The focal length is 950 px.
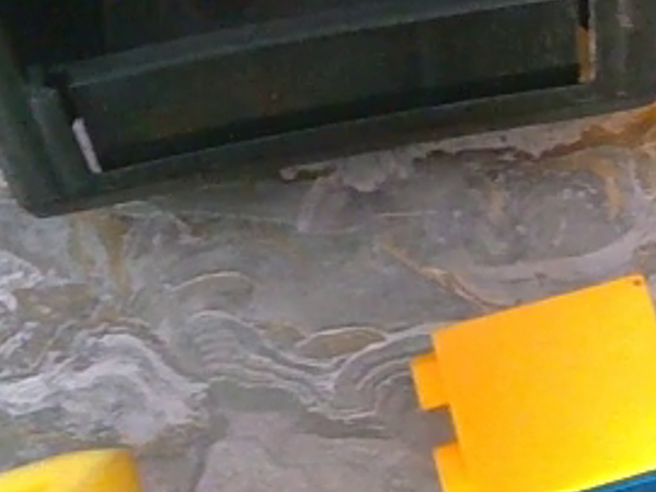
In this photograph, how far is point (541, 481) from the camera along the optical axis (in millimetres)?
159

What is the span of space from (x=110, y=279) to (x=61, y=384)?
0.88 inches

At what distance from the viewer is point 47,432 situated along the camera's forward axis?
7.84 inches

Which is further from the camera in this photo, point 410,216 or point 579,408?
point 410,216

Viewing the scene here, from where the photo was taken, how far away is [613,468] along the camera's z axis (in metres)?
0.158

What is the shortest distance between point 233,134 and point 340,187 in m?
0.038

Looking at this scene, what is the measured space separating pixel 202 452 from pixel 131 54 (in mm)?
80

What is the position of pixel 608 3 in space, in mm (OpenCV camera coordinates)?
(48, -42, 157)

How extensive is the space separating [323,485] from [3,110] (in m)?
0.092

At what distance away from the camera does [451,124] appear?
17.3cm

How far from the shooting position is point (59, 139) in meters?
0.167

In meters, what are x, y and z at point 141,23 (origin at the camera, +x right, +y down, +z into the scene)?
(-0.041, -0.049, 0.210)

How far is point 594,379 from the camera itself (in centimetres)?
16.0

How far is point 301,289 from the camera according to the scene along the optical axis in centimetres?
20.0

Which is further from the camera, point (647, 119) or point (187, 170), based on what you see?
point (647, 119)

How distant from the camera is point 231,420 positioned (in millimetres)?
196

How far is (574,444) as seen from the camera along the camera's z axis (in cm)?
15.9

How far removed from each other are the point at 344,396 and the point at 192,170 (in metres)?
0.056

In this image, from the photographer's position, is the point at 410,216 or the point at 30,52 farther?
the point at 410,216

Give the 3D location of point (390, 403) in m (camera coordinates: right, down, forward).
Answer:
(0.013, 0.031, 0.194)

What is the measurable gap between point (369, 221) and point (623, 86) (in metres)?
0.061
